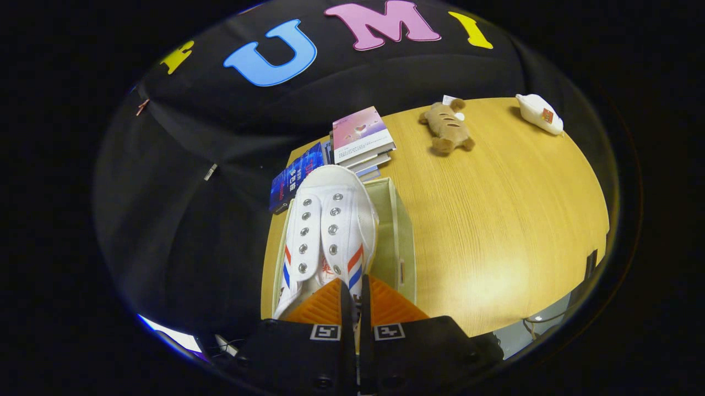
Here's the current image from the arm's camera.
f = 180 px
Query: Is it the case that the surface at (438, 159) is closer to the camera than the blue book at (294, 176)?
[A] No
[B] Yes
Result: B
Query: whether the brown plush toy at (447, 127) is farther from the viewer than the wooden table at (495, 220)
[A] No
[B] Yes
Result: B
Query: How far off is the white canvas shoe at (329, 228) from whoever took this picture?
[A] 15 cm
[B] 4 cm
[C] 8 cm
Result: A
